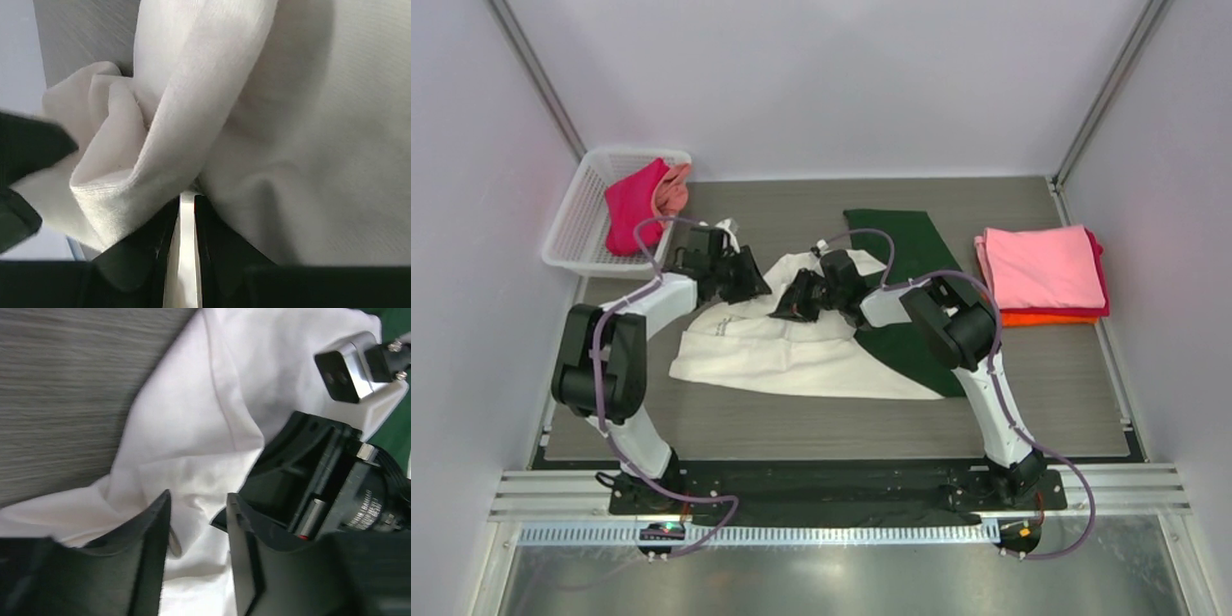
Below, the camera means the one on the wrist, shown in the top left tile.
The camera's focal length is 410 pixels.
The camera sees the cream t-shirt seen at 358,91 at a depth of 8 centimeters.
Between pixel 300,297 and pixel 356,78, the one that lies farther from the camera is pixel 356,78.
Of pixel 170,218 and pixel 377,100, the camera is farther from pixel 170,218.
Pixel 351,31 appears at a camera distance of 7 centimeters.
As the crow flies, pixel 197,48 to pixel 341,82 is 3 centimeters.
